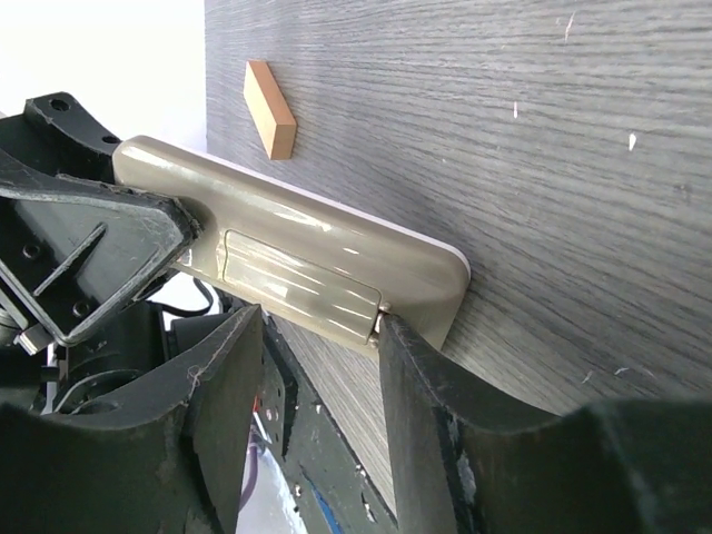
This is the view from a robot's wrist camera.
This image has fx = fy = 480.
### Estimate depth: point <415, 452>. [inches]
~3.3 inches

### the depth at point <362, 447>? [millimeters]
~238 millimeters

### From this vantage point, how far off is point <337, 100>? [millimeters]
~228 millimeters

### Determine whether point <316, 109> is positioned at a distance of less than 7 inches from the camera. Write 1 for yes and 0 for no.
0

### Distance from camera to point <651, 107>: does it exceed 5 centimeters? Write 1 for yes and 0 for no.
1

